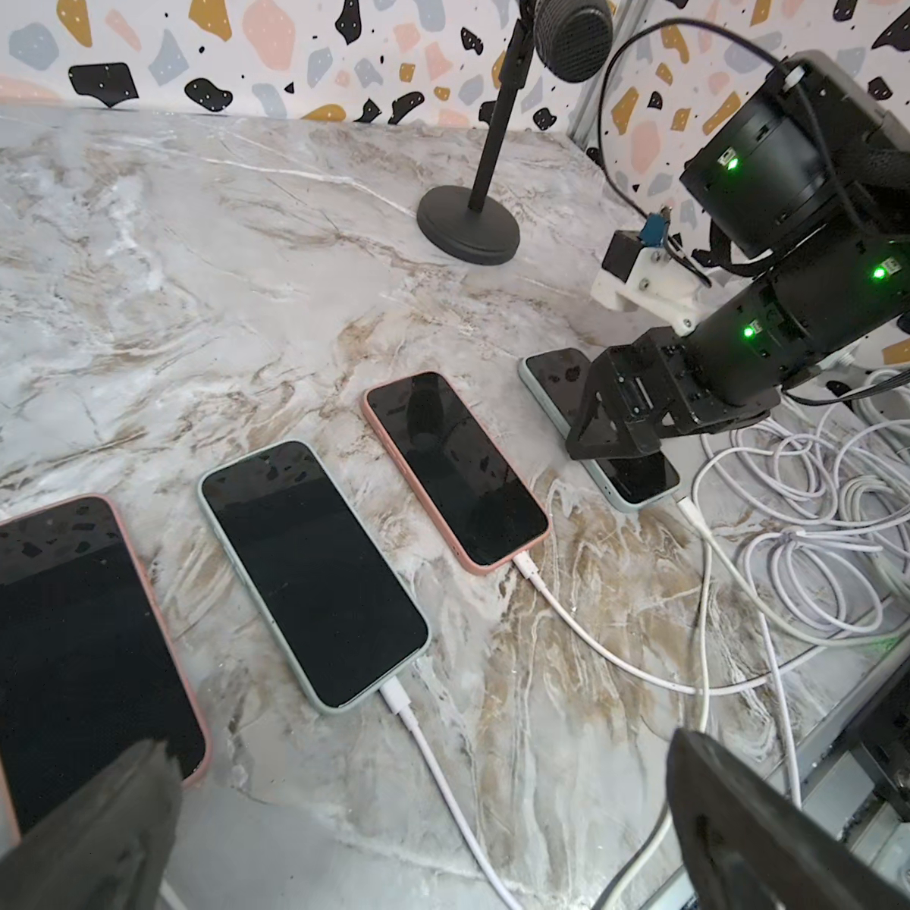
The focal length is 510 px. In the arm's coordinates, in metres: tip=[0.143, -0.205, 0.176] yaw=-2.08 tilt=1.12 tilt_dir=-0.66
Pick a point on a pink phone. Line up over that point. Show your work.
Pink phone: pixel (488, 516)
Going straight down, the gripper lands at: (312, 825)
Gap right in the image: about 0.093 m
Gap up in the image: about 0.157 m
Image right, in the arm's axes = (cos(yaw), sin(yaw)) = (cos(-2.08), sin(-2.08)) = (-0.487, -0.873)
Image up, in the arm's axes = (-sin(yaw), cos(yaw)) = (0.873, -0.487)
Move = gap right * image right + gap up * image up = 0.093 * (-0.487, -0.873) + 0.157 * (0.873, -0.487) = (0.092, -0.158) m
Goal = tip + move = (0.143, -0.205) + (0.092, -0.158) = (0.235, -0.363) m
Distance to move = sqrt(0.092^2 + (-0.158)^2) = 0.183 m
Lined up already (within 0.02 m)? 0.183 >= 0.02, so no
